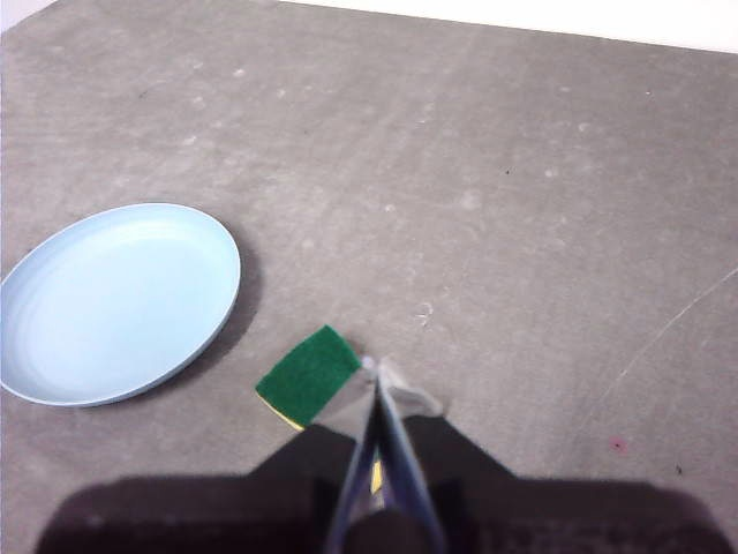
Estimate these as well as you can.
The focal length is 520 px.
The distance from the plate at (115, 300) to the cloth at (307, 375) is 20.3 cm.
The camera sees pixel (701, 331) at a depth of 38.9 cm.
Straight-line distance, pixel (600, 264) to pixel (609, 416): 13.6 cm.
Of the cloth at (307, 375) and the plate at (115, 300), the camera is farther from the plate.
In this image, the depth of pixel (133, 230) is roughly 48.6 cm.
The depth of pixel (125, 365) is 40.0 cm.
